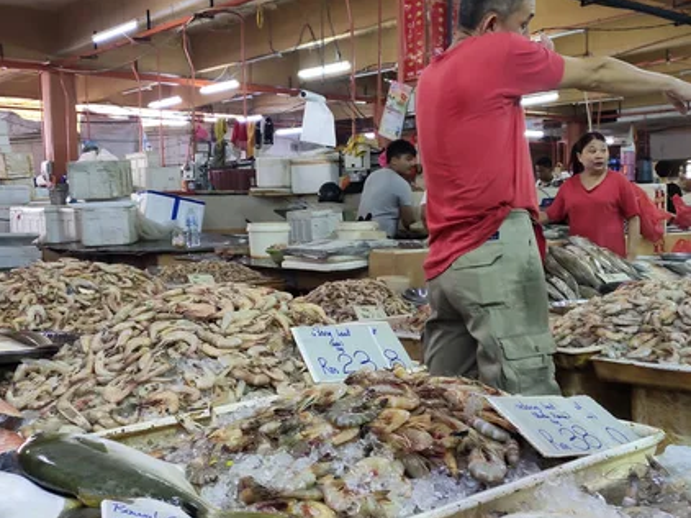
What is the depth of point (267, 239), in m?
5.816
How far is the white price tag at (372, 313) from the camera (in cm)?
423.4
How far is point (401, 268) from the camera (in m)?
5.078
